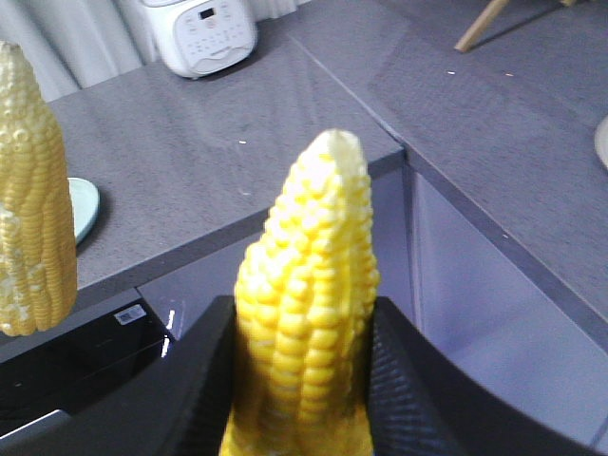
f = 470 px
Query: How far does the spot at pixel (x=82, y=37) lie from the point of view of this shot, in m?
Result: 1.096 m.
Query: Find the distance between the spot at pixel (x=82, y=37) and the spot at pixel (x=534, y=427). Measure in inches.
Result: ~49.0 in
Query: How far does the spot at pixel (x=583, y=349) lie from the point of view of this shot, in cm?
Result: 52.2 cm or so.
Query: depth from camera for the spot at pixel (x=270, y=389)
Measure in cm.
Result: I'd estimate 10.6 cm.
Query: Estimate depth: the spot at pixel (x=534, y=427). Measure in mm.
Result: I'd estimate 69 mm.
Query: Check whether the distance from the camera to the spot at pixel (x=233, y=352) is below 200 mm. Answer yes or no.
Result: Yes
